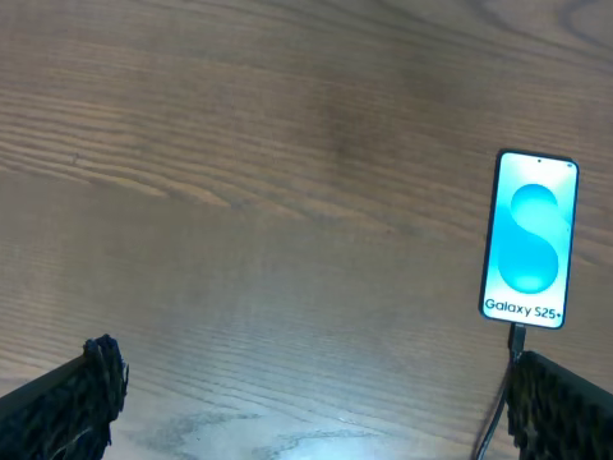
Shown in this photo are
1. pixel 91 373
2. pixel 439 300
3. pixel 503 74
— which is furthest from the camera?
pixel 503 74

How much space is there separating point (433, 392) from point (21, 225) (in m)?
0.416

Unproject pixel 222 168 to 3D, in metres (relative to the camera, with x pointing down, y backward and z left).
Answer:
(-0.059, -0.400, 0.080)

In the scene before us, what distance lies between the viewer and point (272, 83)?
40.8 centimetres

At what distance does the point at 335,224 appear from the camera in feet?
1.278

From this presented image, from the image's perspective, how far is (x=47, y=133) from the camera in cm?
41.0

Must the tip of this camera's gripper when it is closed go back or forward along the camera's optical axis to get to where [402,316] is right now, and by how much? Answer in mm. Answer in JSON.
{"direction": "forward", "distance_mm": 282}

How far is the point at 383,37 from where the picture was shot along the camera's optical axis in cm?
41.0

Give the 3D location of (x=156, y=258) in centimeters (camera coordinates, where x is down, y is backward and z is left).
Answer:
(2.7, -39.1, 14.0)

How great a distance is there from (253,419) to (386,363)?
129 mm

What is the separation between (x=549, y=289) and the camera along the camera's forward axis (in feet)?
1.202

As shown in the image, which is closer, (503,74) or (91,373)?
(91,373)

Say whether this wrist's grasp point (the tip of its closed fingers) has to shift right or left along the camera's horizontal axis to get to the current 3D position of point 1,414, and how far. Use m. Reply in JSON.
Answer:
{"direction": "left", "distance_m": 0.050}

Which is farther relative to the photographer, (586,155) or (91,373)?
(586,155)

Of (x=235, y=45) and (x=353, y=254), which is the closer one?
(x=353, y=254)

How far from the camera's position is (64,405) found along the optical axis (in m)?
0.081

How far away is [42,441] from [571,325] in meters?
0.417

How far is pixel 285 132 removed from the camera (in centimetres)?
40.2

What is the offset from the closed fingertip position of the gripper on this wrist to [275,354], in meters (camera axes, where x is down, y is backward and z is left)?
(0.079, -0.282, 0.030)

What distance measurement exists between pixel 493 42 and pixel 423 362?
318 millimetres

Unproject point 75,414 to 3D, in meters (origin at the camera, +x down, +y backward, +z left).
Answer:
(0.038, -0.085, 0.047)

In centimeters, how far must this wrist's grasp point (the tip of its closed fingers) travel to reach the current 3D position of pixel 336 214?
30.1

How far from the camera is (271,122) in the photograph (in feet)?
1.324

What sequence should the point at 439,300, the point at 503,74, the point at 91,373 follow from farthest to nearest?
the point at 503,74
the point at 439,300
the point at 91,373

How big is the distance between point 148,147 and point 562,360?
1.425 ft

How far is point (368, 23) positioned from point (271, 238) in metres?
0.236

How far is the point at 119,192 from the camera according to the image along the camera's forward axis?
400mm
